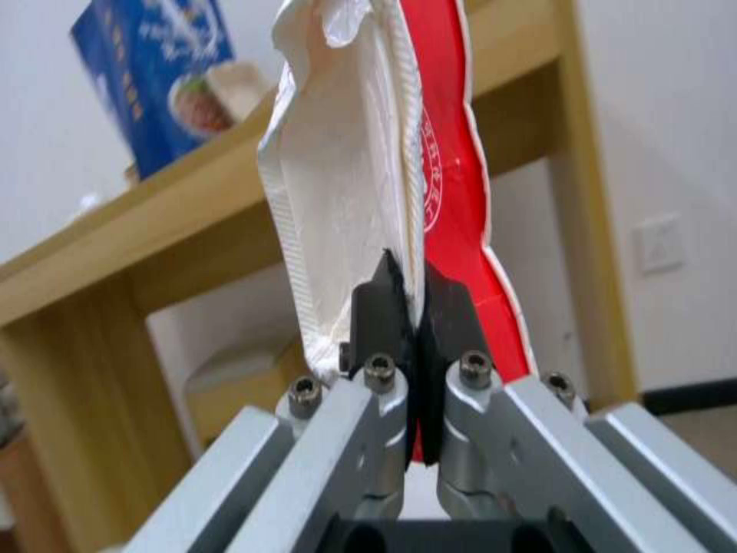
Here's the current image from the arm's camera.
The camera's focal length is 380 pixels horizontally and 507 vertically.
How much depth separates the spot at x=539, y=175 from the spot at x=199, y=349, in centimeters? Reply in plain English.
Answer: From the viewpoint, the spot at x=199, y=349 is farther than the spot at x=539, y=175 by approximately 50.8 cm.
the spot at x=226, y=109 or the spot at x=532, y=396 nearer to camera
Reply in plain English.
Answer: Comparing the spot at x=226, y=109 and the spot at x=532, y=396, the smaller distance from the camera belongs to the spot at x=532, y=396.
Does the camera see the spot at x=488, y=425 at a greater distance than the spot at x=137, y=41?
Answer: Nope
Say how far the spot at x=532, y=396 is from the spot at x=137, y=41. (in centimeters) Reply in plain English.
Answer: The spot at x=532, y=396 and the spot at x=137, y=41 are 96.0 cm apart.
What's the camera depth reading for the spot at x=520, y=251, in centimeters? Reply in plain English.
Answer: In camera coordinates, the spot at x=520, y=251 has a depth of 99.8 cm.
